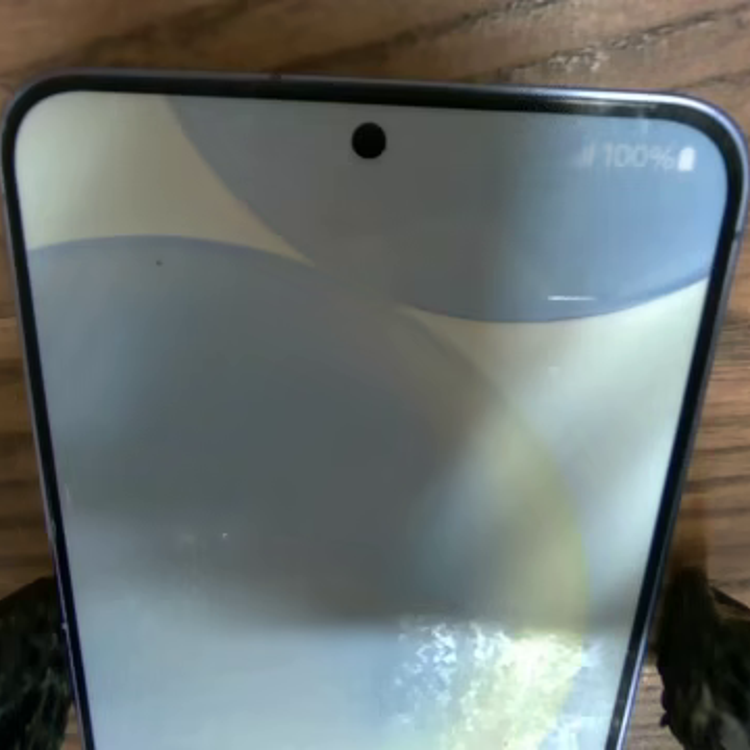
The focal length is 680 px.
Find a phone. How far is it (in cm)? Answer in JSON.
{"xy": [373, 282], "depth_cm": 7.5}
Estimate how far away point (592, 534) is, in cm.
8.6
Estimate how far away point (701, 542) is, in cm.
9.2
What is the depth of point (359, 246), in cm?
7.4
